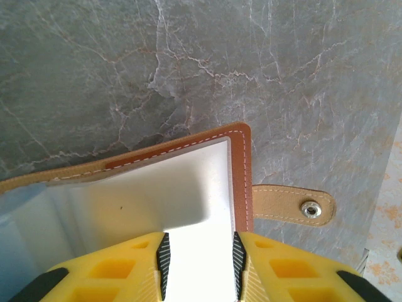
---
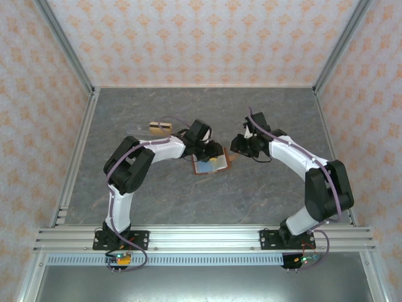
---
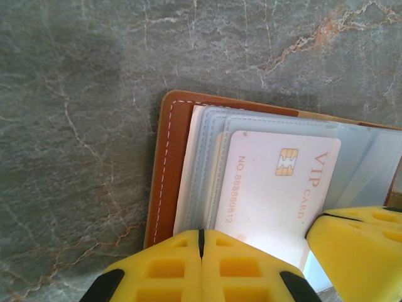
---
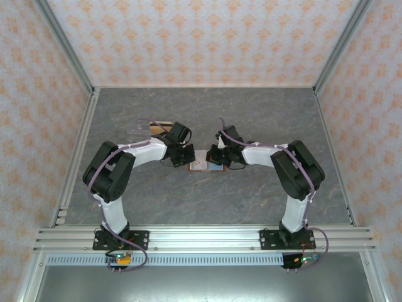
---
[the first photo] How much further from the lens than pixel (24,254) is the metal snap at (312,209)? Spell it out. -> three inches
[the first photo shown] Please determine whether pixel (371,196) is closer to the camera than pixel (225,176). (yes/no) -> no
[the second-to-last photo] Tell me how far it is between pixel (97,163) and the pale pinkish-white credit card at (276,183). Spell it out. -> three inches
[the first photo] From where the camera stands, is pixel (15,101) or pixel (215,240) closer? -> pixel (15,101)
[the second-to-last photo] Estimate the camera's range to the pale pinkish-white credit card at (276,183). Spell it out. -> four inches
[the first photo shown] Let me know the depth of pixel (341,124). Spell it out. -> nine inches
